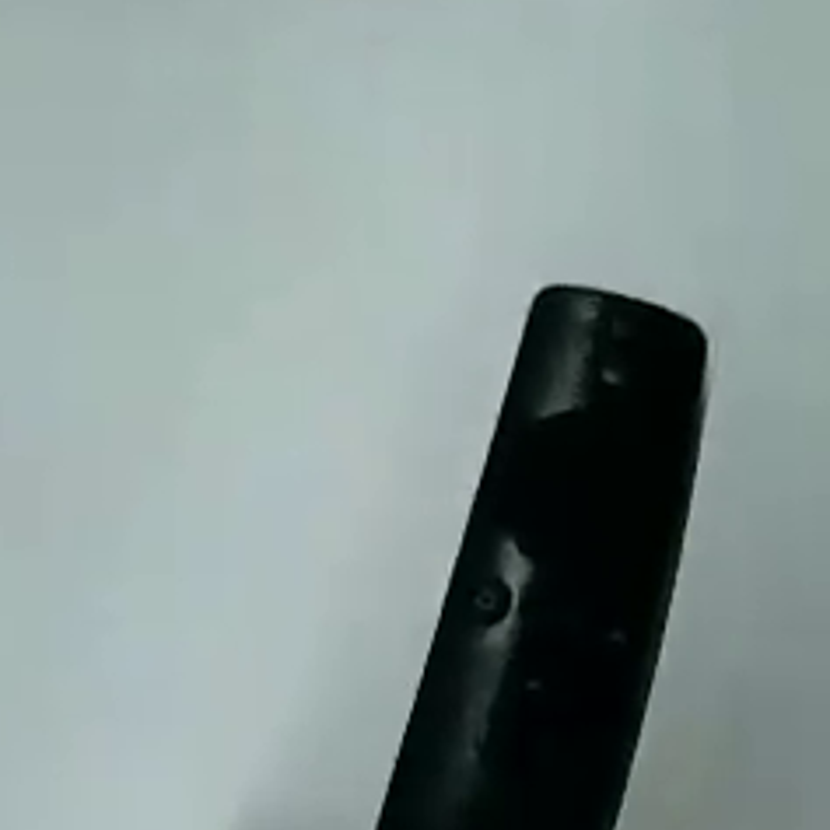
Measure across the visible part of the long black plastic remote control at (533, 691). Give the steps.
Actual span ≈ 4.0 cm
Opposite edges: (427, 660), (642, 723)
Span in the image = √((642 − 427)² + (723 − 660)²) = 224 px
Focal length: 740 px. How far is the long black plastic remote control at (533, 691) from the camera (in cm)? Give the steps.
Depth = focal length × actual span ÷ span in the image = 740 × 4.0 ÷ 224 = 13.2 cm
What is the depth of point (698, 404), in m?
0.15
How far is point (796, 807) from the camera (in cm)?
13.3
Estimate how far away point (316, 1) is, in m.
0.20
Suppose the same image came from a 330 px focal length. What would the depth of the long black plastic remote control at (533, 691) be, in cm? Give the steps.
Depth = focal length × actual span ÷ span in the image = 330 × 4.0 ÷ 224 = 5.9 cm
